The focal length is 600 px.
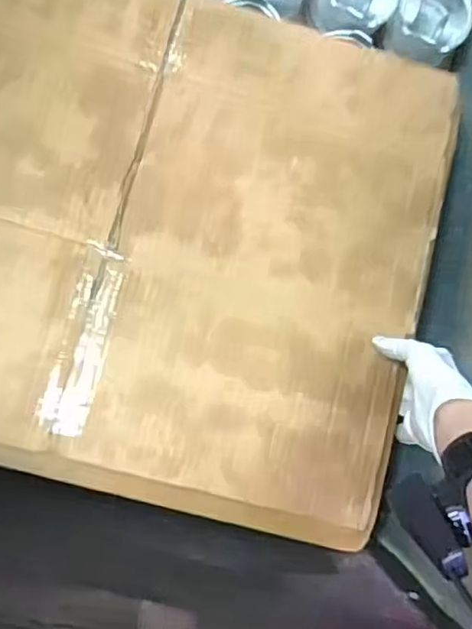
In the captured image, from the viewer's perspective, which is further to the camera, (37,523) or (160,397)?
(160,397)

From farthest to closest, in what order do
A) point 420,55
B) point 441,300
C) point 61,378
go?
point 420,55 > point 441,300 > point 61,378

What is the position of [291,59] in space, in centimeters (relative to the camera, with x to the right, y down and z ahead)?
(5.9, -27.0, 63.6)

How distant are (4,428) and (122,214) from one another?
0.751ft

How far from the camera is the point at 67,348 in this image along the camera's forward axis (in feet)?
1.849

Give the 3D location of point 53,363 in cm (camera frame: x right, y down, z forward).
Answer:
(-17.0, 4.6, 55.9)

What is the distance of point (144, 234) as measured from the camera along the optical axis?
0.587 meters

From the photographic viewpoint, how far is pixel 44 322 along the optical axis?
561 mm

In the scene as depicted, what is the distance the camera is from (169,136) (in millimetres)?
607

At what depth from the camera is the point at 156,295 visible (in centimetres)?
58.1

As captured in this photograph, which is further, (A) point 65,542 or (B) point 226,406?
(B) point 226,406

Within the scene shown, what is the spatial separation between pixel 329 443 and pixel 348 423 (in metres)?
0.027

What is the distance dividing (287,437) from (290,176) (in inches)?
10.38

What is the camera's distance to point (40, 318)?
0.561m

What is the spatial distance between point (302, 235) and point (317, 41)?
0.709 ft

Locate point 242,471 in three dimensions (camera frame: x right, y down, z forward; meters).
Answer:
(0.007, 0.147, 0.557)

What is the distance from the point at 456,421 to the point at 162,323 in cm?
28.1

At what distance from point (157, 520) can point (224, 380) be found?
0.468 ft

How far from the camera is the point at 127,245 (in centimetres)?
58.3

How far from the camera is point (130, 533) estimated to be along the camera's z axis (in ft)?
1.754

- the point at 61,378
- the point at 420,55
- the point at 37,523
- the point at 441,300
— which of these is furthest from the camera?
the point at 420,55

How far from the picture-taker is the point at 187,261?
1.936 ft

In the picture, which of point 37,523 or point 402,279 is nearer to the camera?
point 37,523
